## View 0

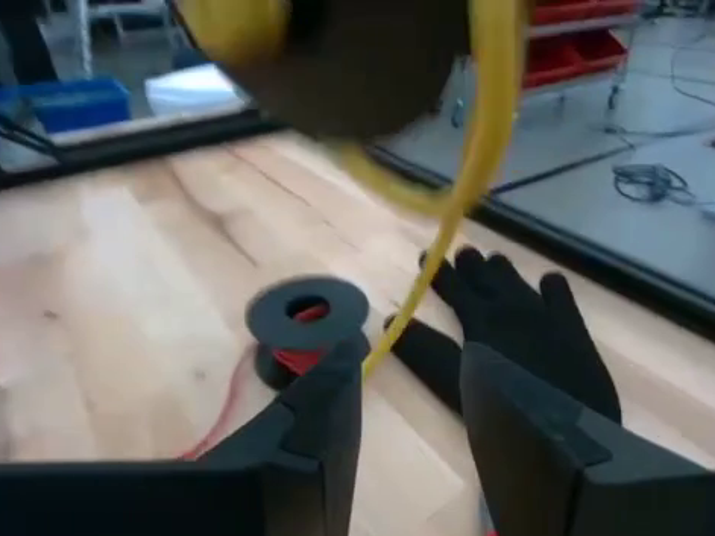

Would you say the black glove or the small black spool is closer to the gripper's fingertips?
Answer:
the small black spool
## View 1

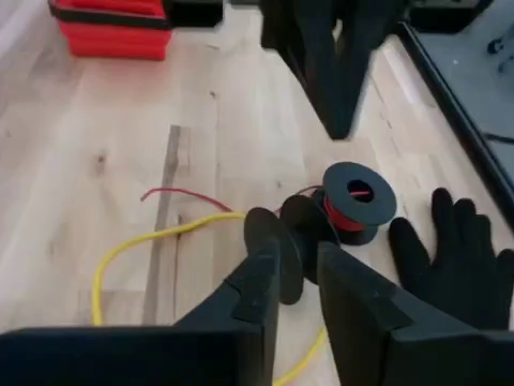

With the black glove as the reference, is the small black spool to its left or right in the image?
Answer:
left
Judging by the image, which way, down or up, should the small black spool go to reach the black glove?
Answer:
down
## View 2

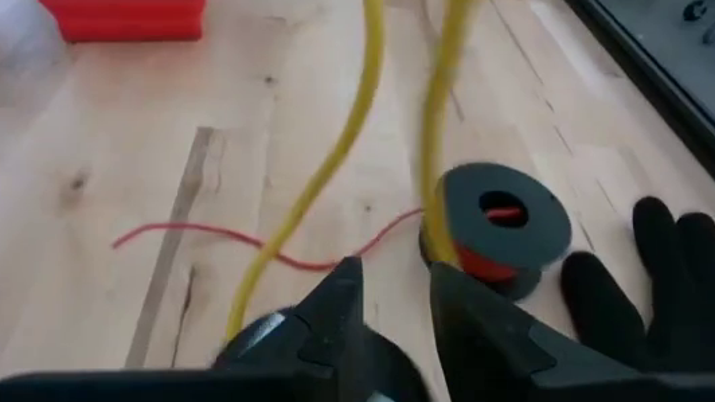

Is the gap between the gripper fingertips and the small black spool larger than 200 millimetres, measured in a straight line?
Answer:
no
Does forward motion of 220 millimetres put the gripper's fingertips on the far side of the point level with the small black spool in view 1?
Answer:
yes
